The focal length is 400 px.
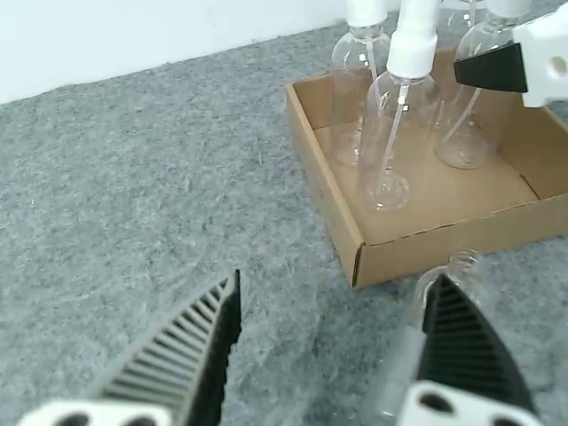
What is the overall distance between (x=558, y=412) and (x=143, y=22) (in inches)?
20.15

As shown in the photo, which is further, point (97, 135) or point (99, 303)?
point (97, 135)

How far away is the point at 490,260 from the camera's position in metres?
0.272

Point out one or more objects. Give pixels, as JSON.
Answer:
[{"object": "box", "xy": [356, 221]}]

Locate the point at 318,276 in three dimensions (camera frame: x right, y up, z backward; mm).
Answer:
(24, -42, -280)

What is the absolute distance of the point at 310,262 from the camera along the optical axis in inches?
11.35

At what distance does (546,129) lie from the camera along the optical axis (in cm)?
28.9

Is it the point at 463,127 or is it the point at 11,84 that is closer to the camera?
the point at 463,127

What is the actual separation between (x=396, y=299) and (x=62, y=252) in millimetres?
258

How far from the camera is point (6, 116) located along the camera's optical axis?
0.441 metres

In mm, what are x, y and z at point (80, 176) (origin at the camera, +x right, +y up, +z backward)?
(-190, 38, -375)

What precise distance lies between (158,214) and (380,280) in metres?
0.188

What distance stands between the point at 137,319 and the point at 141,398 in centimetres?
21.3

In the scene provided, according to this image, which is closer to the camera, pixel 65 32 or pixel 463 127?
pixel 463 127

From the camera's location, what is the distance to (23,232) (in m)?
0.340

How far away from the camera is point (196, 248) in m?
0.309

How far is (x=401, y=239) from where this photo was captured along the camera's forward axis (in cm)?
24.1

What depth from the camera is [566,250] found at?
10.59 inches
